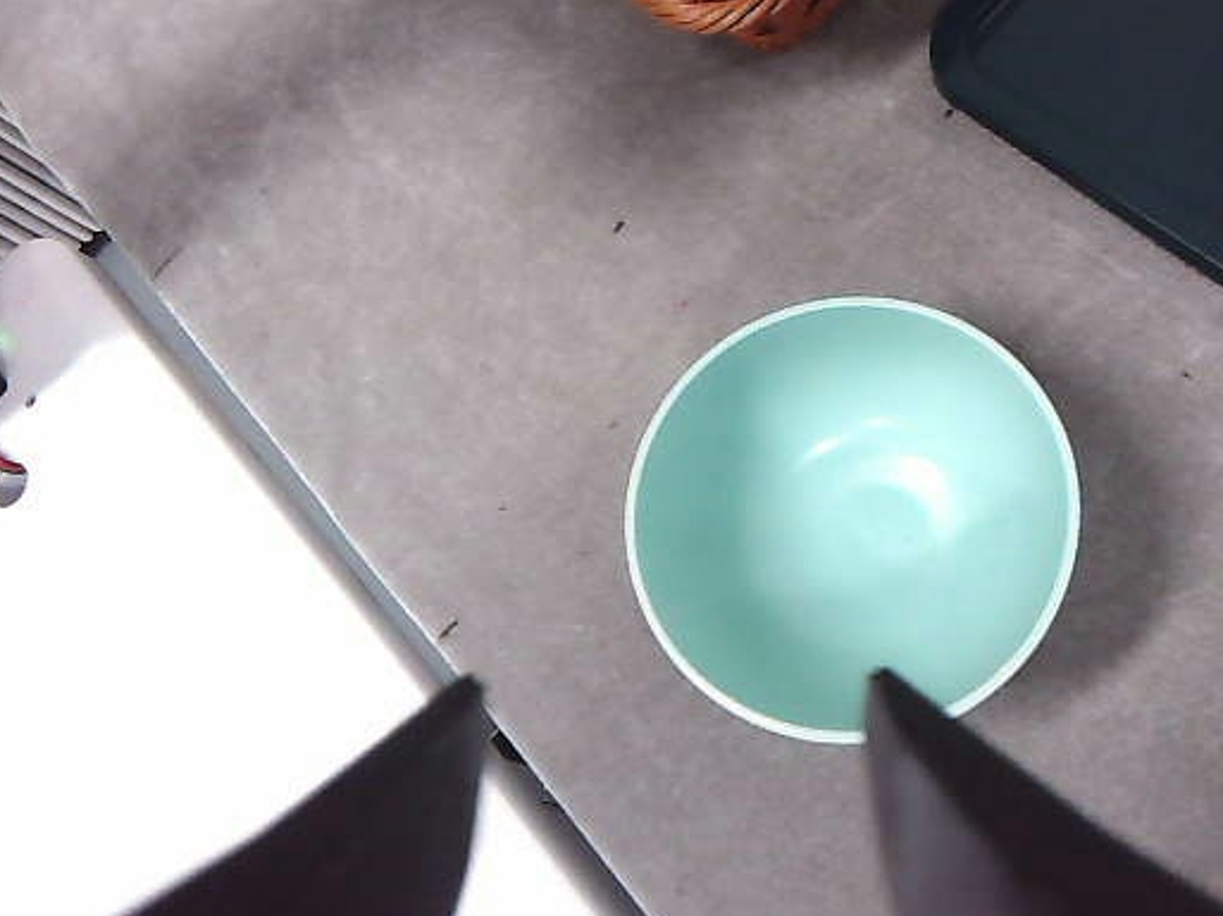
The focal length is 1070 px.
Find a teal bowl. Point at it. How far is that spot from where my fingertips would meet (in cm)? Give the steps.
Where the fingertips would meet: at (678, 708), depth ~ 12.3 cm
Teal bowl: at (854, 511), depth ~ 32.9 cm
Forward = object depth - fingertip depth = 32.9 - 12.3 = 20.6 cm
Right of the fingertips ~ 5.6 cm
Down from the fingertips ~ -1.1 cm
Distance = sqrt(forward**2 + right**2 + down**2) = sqrt(20.6**2 + 5.6**2 + (-1.1)**2) = 21.4 cm
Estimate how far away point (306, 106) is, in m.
0.468
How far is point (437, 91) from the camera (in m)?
0.445
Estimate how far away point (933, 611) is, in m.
0.306
